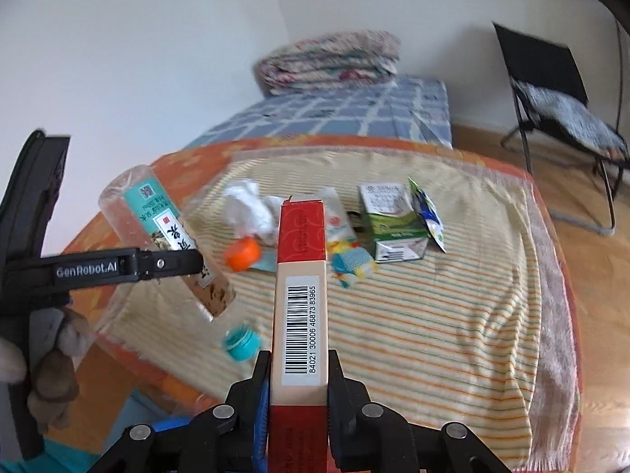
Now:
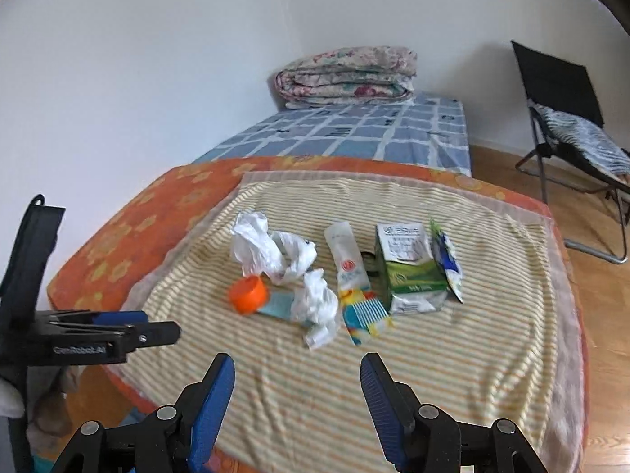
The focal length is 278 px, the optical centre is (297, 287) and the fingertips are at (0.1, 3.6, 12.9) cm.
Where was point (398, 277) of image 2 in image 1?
[381, 226]
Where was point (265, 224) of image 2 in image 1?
[256, 188]
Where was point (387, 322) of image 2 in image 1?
[373, 267]
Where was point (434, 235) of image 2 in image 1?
[414, 192]
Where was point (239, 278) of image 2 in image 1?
[232, 241]
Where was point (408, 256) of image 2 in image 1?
[389, 210]
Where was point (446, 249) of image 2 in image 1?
[426, 203]
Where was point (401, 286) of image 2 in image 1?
[384, 233]
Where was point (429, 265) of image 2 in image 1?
[410, 217]
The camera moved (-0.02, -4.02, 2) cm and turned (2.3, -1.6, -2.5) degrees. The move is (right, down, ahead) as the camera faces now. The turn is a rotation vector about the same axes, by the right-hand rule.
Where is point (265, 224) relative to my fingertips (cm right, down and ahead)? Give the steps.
Same point in image 1: (256, 188)
Lens distortion: too large to triangulate
Estimated depth ≈ 31.3 cm
Right of the camera = (x - centre x) × depth / focal length = (265 - 297) × 31.3 / 278 = -3.6 cm
Down from the camera = (y - centre y) × depth / focal length = (224 - 287) × 31.3 / 278 = -7.1 cm
Offset = (right, down, depth) - fingertips = (-3.6, -7.1, 31.3) - (0.1, 3.6, 12.9) = (-3.7, -10.7, 18.4) cm
Would closing now pinch that exact spot? no
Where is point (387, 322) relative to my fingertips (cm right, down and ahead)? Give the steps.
Same point in image 1: (373, 267)
Lens distortion: too large to triangulate
Estimated depth ≈ 25.0 cm
Right of the camera ≈ 8.5 cm
Down from the camera ≈ 3.4 cm
Offset = (right, down, depth) - fingertips = (8.5, 3.4, 25.0) - (0.1, 3.6, 12.9) = (8.4, -0.2, 12.1) cm
Would closing now pinch that exact spot? no
